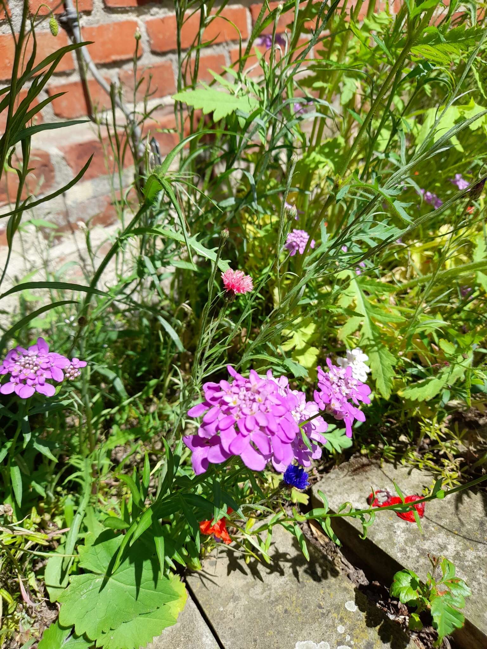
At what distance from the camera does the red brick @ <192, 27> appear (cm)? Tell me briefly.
The z-distance from the camera to the red brick @ <192, 27> is 105 centimeters.

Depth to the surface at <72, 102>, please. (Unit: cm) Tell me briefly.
In camera coordinates, the surface at <72, 102> has a depth of 95 centimeters.

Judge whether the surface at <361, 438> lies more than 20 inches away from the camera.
yes

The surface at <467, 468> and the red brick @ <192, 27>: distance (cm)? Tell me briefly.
Measured point to point, the surface at <467, 468> and the red brick @ <192, 27> are 96 centimeters apart.

